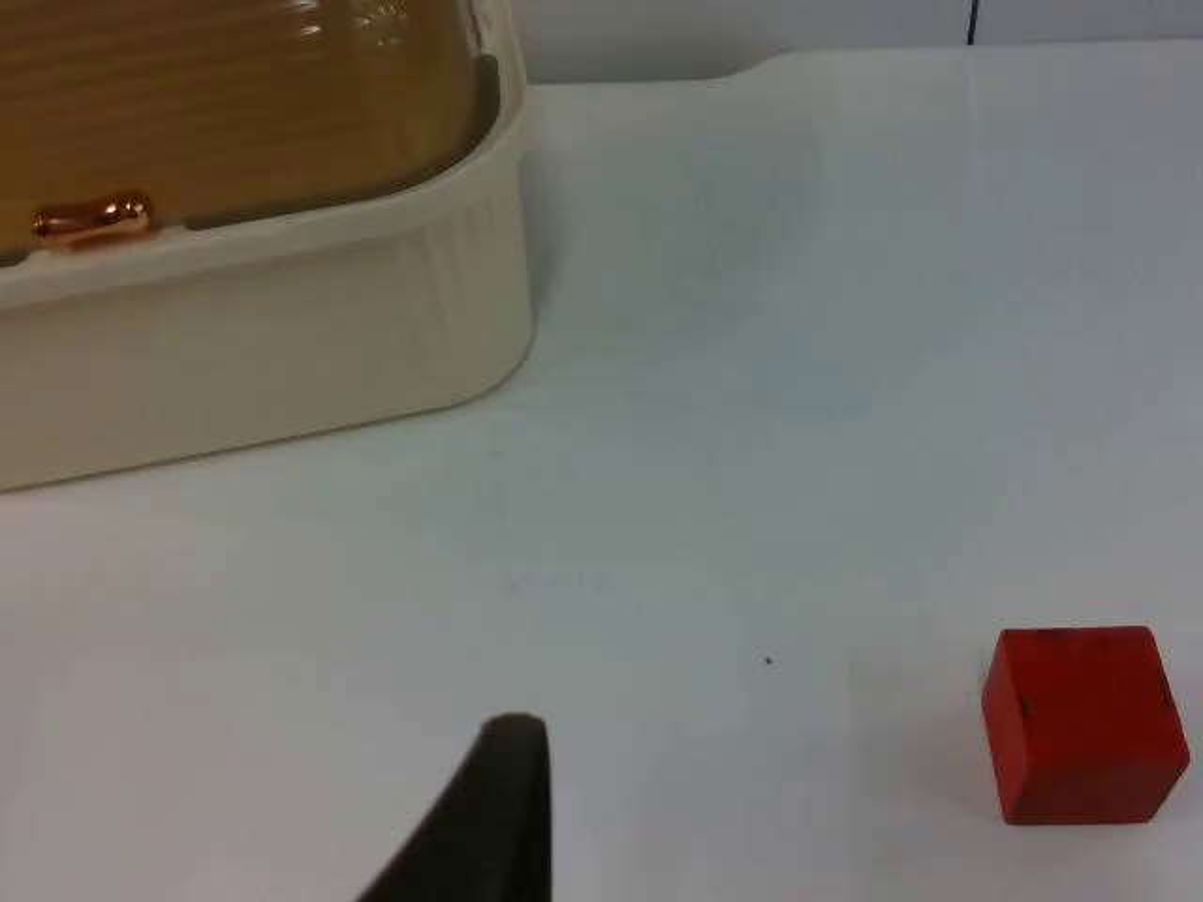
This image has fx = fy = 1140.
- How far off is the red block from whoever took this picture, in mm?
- 367 mm.
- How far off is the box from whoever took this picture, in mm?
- 500 mm.
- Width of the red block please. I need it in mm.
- 65 mm.
